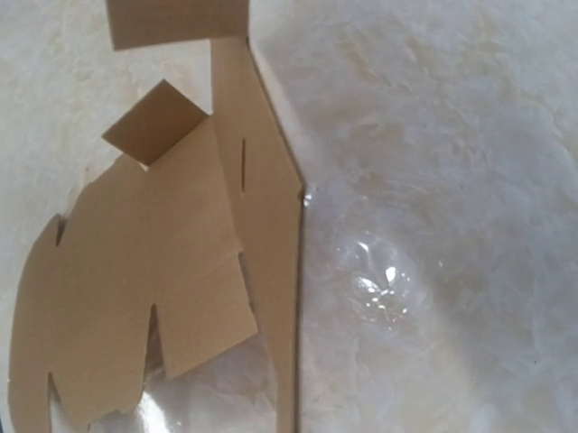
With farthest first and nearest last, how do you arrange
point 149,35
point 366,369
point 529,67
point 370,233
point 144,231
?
point 529,67 → point 370,233 → point 366,369 → point 144,231 → point 149,35

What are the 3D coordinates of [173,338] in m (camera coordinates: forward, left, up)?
(0.211, 0.052, -0.058)

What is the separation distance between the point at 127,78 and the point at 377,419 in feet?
1.171

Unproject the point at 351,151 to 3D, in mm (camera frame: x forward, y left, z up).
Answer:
(344, -51, 50)

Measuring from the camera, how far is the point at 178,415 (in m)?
0.295

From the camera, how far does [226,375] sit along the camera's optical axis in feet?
0.985

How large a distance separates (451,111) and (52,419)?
38.0 cm

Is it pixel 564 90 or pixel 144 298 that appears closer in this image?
pixel 144 298

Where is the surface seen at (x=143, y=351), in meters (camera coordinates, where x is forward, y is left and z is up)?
(0.221, 0.071, -0.068)

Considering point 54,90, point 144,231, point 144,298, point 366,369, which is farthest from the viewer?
point 54,90

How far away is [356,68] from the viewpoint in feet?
1.216

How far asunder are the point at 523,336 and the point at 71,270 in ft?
0.994

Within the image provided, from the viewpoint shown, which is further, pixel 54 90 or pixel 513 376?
pixel 54 90

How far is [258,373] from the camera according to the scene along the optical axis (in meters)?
0.298

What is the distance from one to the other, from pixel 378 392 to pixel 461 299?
3.22 inches

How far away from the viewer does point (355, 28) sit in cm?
38.6

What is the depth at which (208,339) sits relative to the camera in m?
0.200

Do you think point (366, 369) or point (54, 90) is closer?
point (366, 369)

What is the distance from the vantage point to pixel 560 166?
31.2 centimetres

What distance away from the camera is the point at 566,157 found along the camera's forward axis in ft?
1.029

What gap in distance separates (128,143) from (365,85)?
0.638ft

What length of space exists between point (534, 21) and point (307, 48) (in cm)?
20.5

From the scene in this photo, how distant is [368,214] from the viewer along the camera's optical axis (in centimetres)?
32.4
